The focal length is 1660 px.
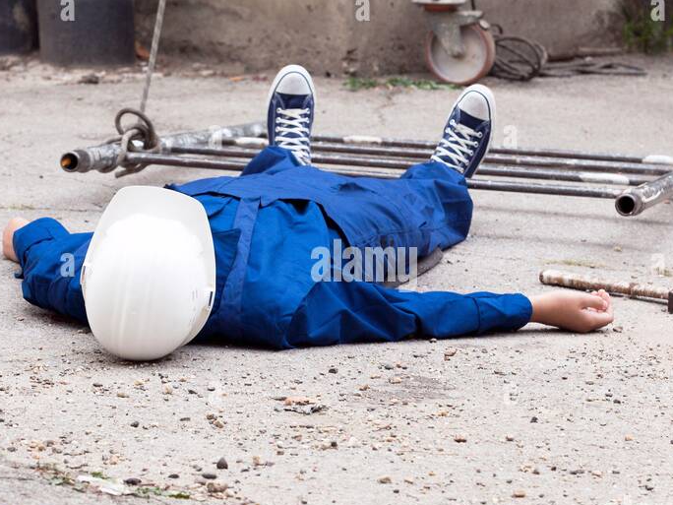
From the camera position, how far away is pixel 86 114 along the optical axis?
733 centimetres

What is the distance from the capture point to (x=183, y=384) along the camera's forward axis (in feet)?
11.7

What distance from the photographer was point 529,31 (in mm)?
9315

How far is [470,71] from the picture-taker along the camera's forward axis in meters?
8.48

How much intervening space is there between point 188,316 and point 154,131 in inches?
94.0

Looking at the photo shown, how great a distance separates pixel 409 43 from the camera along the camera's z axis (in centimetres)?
899

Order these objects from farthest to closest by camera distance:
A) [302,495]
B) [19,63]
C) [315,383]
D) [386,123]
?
1. [19,63]
2. [386,123]
3. [315,383]
4. [302,495]

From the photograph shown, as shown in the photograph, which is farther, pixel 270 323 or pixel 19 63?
pixel 19 63

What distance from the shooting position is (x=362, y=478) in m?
2.99

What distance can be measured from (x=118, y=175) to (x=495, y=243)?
1431 mm

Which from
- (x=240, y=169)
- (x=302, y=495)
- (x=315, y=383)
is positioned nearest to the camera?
(x=302, y=495)

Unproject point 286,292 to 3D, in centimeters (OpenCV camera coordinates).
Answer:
(-11, 9, 383)

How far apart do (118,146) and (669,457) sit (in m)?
3.02

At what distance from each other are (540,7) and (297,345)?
5.83 m

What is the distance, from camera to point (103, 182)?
5867mm

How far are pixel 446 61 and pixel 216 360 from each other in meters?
5.04

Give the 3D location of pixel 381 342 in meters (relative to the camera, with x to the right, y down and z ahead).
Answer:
(0.11, 0.21, 3.95)

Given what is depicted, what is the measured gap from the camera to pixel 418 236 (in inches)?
181

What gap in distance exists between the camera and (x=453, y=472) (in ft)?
10.0

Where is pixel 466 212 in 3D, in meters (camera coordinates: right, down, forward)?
(0.40, -0.12, 5.05)

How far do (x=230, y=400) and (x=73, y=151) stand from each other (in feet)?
7.58

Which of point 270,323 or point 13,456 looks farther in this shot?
point 270,323

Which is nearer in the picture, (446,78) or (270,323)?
(270,323)
